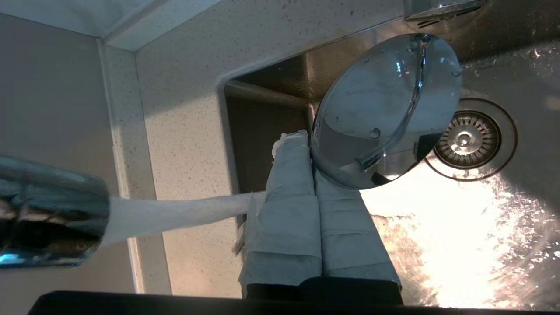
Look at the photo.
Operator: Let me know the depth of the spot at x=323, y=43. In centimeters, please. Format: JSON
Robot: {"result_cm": 27.5}
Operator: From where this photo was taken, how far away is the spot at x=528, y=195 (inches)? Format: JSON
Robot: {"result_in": 14.3}
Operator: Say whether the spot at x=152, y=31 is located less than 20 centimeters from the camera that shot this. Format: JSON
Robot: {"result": false}
